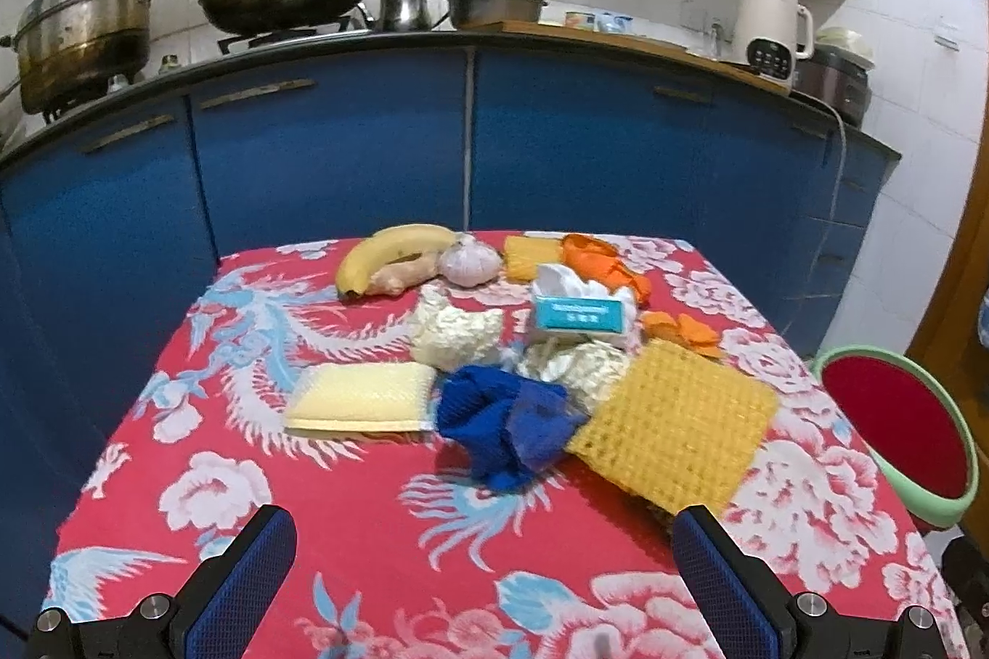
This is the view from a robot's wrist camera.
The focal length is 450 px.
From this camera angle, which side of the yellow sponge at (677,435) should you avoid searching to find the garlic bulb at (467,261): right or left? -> Right
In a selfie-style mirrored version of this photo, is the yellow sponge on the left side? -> Yes
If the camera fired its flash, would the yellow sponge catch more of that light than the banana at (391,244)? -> Yes
